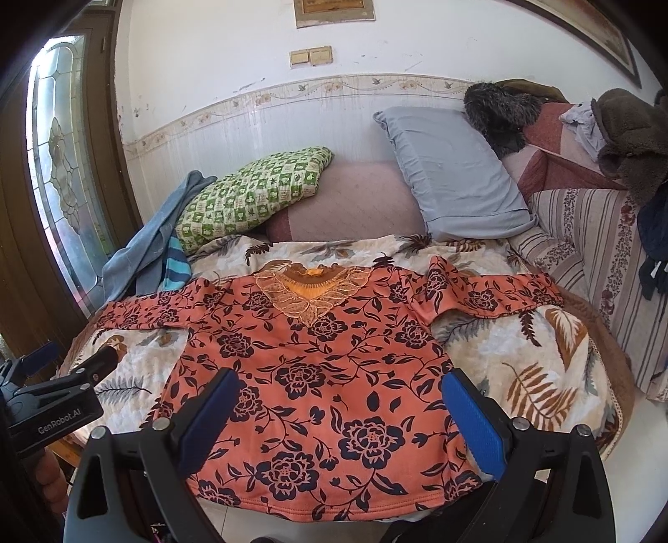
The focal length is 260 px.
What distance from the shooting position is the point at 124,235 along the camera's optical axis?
963 mm

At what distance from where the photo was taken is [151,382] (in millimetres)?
365

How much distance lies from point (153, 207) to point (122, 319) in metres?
0.939

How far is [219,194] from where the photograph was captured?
28.88 inches

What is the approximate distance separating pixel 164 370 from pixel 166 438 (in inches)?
17.39

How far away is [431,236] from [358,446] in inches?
23.60

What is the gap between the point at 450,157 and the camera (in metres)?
0.661

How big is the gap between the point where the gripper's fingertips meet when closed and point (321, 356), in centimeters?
29.7

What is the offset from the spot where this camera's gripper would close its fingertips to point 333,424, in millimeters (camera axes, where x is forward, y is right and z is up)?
(174, -8, -131)

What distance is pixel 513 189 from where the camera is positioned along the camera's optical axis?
632 mm

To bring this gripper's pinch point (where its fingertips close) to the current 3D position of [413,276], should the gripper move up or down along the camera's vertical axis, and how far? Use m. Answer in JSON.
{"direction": "up", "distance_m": 0.079}

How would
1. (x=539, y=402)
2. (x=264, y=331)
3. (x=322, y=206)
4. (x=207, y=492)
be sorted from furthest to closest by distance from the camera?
(x=322, y=206), (x=264, y=331), (x=539, y=402), (x=207, y=492)

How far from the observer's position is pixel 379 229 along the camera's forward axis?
787mm

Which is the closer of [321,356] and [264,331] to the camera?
[321,356]

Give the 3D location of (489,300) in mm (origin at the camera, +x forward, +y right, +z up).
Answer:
(485, 325, -14)

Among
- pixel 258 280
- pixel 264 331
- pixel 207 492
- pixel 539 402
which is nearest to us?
pixel 207 492

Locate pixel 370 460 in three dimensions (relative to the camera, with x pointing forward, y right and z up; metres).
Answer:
(0.264, 0.038, -0.202)

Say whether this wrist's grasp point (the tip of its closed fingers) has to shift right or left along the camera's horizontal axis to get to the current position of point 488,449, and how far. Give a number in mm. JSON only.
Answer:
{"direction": "right", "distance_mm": 51}

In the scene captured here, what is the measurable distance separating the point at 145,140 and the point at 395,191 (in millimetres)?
1299

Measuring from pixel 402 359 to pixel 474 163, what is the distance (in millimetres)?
675

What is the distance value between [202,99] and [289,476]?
135.7 cm

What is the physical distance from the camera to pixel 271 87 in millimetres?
781

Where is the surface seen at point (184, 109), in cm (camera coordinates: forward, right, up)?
(81.0, -72.9, 87.6)

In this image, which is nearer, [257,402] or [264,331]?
[257,402]

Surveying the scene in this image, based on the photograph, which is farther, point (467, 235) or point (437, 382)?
point (467, 235)

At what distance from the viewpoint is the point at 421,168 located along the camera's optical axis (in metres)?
0.652

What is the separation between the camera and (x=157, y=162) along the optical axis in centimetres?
96.1
